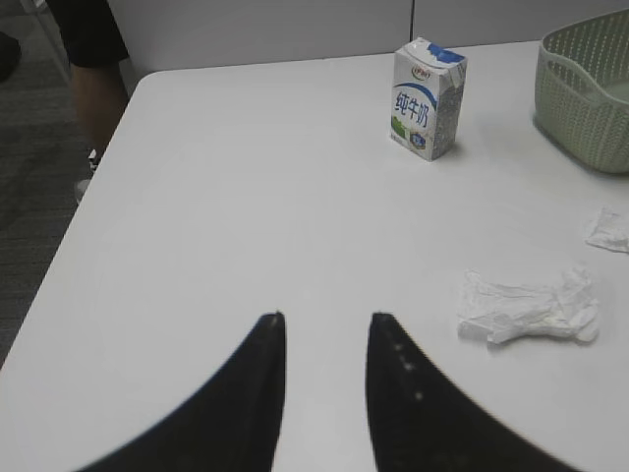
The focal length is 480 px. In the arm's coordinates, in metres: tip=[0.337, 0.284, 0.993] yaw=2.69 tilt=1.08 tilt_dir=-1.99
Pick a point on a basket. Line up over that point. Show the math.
Basket: pixel (587, 93)
Spot straight below the gripper: below the image
Error right in the image ≈ 0.233 m
Error up in the image ≈ 0.330 m
Image right, in the arm's axes = (cos(yaw), sin(yaw)) = (cos(2.69), sin(2.69)) = (-0.900, 0.436)
Image up, in the arm's axes = (-sin(yaw), cos(yaw)) = (-0.436, -0.900)
Move = error right · image right + error up · image up = 0.233 · (-0.900, 0.436) + 0.330 · (-0.436, -0.900) = (-0.354, -0.195) m
New position = tip + move = (0.337, 0.284) + (-0.354, -0.195) = (-0.017, 0.089) m
Distance to move = √((-0.354)² + (-0.195)²) = 0.404 m
Lined up to begin with (within 0.02 m)? 0.404 ≥ 0.02, so no
